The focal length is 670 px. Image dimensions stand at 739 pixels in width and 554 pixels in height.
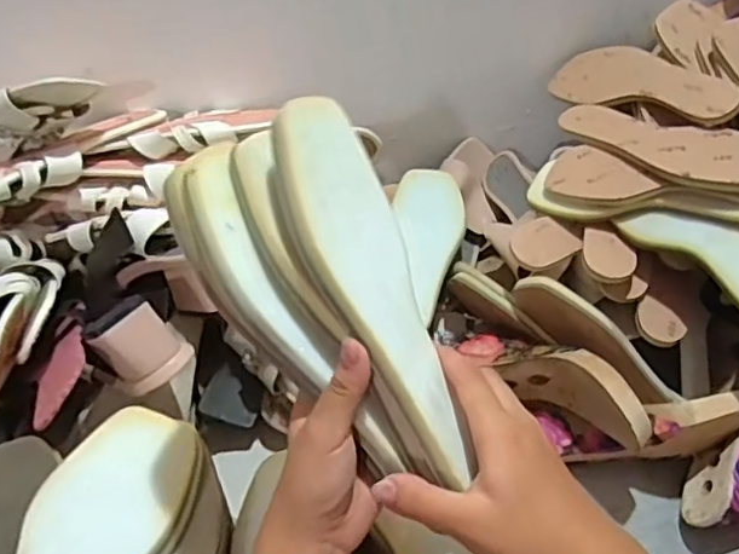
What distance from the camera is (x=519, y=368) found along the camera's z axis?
632 millimetres

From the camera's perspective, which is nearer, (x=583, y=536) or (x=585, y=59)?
(x=583, y=536)

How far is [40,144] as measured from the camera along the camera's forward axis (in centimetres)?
67.3

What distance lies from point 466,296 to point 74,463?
40.1cm

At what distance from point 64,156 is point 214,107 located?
168 mm

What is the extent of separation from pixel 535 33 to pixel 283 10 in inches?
11.60

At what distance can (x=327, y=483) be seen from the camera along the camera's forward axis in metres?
0.339

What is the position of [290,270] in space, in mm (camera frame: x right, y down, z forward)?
(-36, -3, 348)

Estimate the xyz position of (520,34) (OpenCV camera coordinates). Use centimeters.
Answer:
(18.5, -29.3, 79.9)

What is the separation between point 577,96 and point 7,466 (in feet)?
2.081

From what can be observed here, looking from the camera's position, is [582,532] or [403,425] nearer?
[582,532]

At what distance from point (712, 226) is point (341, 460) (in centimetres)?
42.9

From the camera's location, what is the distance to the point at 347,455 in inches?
13.50

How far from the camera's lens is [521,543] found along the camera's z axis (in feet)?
1.018

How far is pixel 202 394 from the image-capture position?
2.245 ft

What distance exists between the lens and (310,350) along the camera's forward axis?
0.352 meters

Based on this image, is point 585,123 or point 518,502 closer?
point 518,502

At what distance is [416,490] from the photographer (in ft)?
1.069

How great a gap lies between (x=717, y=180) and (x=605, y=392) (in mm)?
214

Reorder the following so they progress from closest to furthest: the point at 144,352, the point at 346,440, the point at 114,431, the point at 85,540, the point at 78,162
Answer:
1. the point at 346,440
2. the point at 85,540
3. the point at 114,431
4. the point at 144,352
5. the point at 78,162

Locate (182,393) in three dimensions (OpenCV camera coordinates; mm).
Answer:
(-166, 109, 666)

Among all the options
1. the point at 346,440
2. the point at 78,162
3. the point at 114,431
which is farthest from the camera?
the point at 78,162

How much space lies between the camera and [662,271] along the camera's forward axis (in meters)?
0.675
